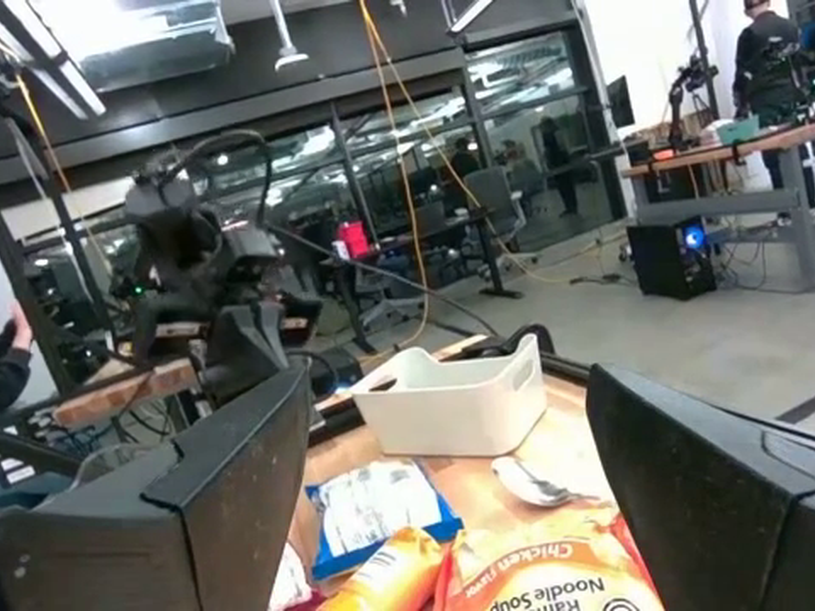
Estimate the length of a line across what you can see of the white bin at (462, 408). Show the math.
Real size ≈ 20.1 cm
Opposite edges: (361, 412), (543, 391)
Size in pixels = √((543 − 361)² + (412 − 391)²) = 183 px
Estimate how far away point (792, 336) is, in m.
2.48
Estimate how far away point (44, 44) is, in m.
2.67
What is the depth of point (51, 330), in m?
1.76
